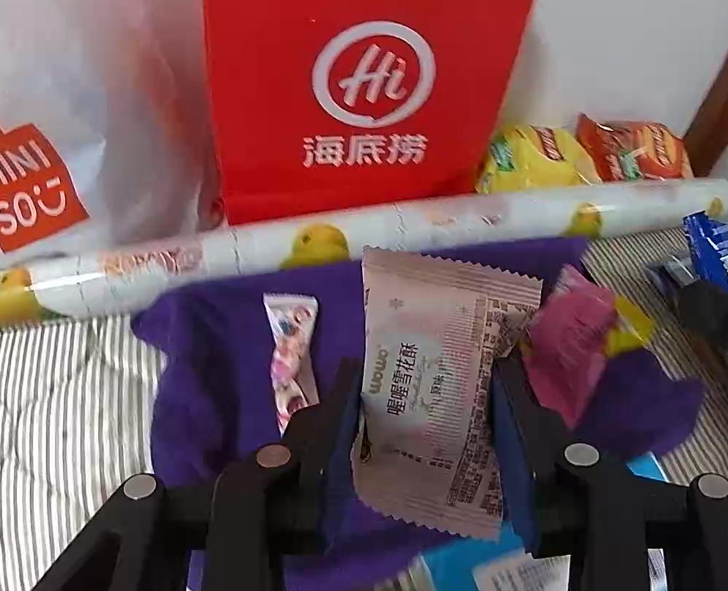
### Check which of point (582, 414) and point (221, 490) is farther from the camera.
Point (582, 414)

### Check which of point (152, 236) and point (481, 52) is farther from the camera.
Point (152, 236)

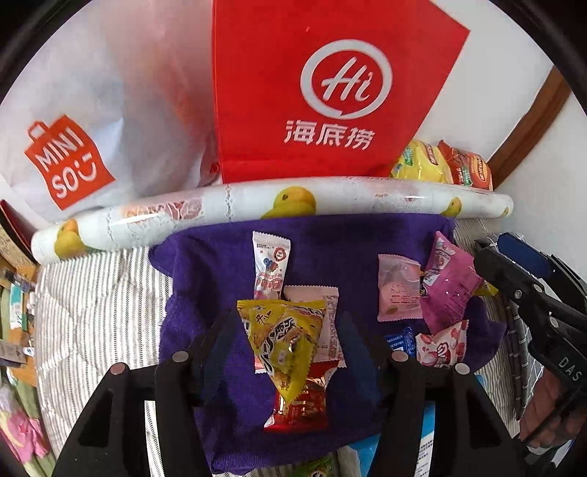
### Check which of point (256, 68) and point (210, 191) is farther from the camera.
Point (210, 191)

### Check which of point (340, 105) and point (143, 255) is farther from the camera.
Point (143, 255)

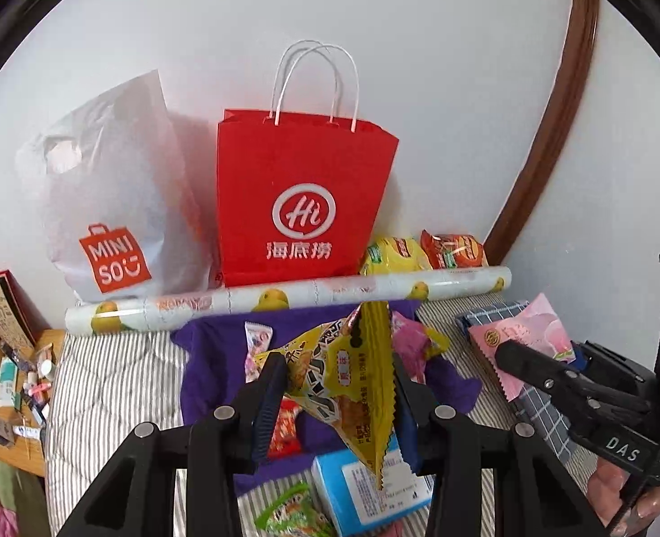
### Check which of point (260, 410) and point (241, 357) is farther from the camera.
Point (241, 357)

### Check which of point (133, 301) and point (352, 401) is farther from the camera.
Point (133, 301)

